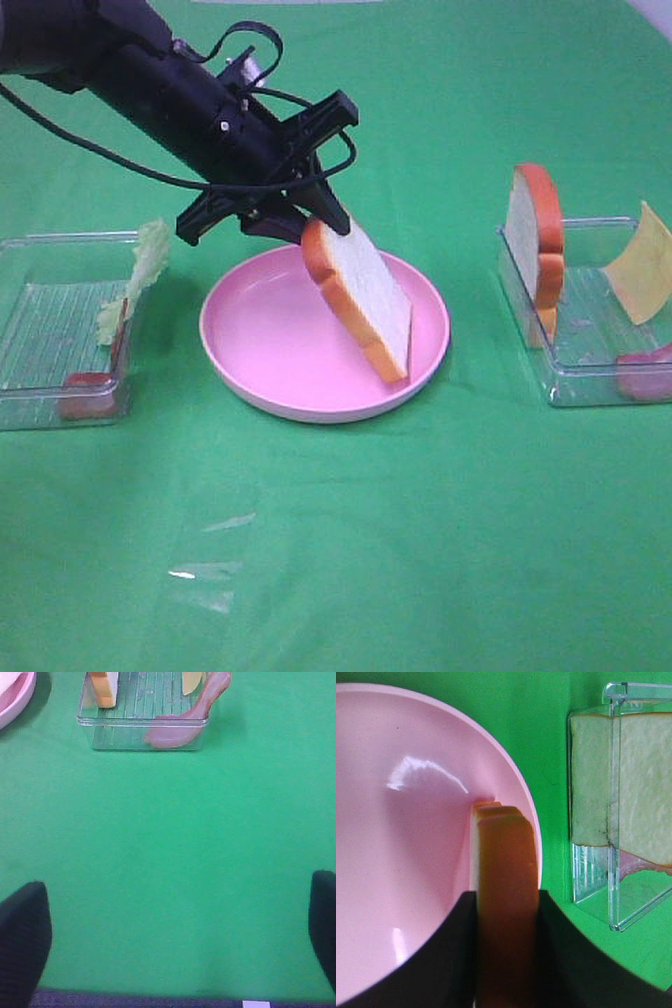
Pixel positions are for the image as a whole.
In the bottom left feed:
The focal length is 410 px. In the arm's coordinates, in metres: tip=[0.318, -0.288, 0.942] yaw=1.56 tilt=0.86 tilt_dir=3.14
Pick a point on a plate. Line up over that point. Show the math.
Plate: at (24, 687)
Spot straight below the gripper: (169, 975)
Gap right in the picture ≈ -0.169 m
Gap up in the picture ≈ 0.315 m
Picture right, in the arm's axes = (cos(yaw), sin(yaw)) = (cos(1.56), sin(1.56)) = (0.011, 1.000)
Picture up, in the arm's axes = (-sin(yaw), cos(yaw)) = (-1.000, 0.011)
Move = gap right × picture right + gap up × picture up = -0.169 × (0.011, 1.000) + 0.315 × (-1.000, 0.011) = (-0.317, -0.166) m
Goal = tip + move = (0.318, -0.288) + (-0.317, -0.166) = (0.001, -0.454) m
Length of the move = √((-0.317)² + (-0.166)²) = 0.358 m
Lined up before the move (within 0.02 m)? 0.358 ≥ 0.02, so no
